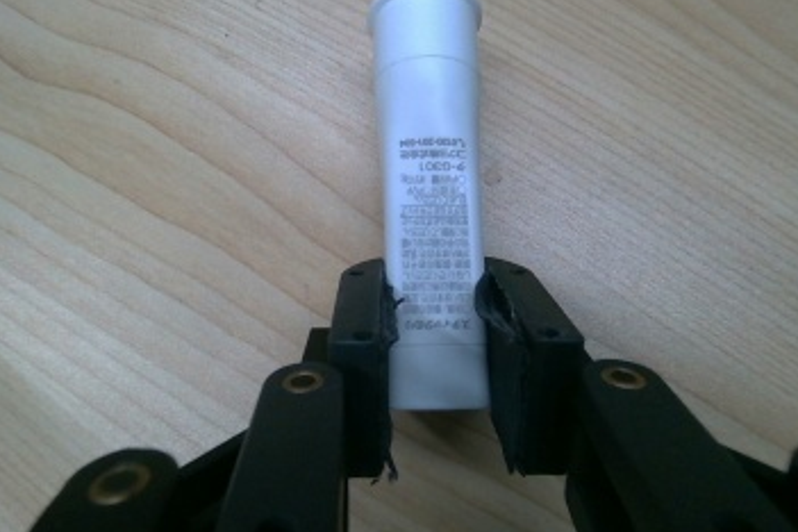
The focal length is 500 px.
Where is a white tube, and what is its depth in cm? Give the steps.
Location: (430, 185)
Opposite edges: (385, 201), (479, 199)
Size in the image = sqrt((479 - 385)^2 + (201 - 199)^2) = 94 px
Actual size ≈ 1.5 cm
Distance = focal length * actual size / size in the image = 500 * 1.5 / 94 = 8.0 cm
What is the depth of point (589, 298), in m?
0.114
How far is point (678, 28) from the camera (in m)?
0.131
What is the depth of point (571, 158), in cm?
12.2
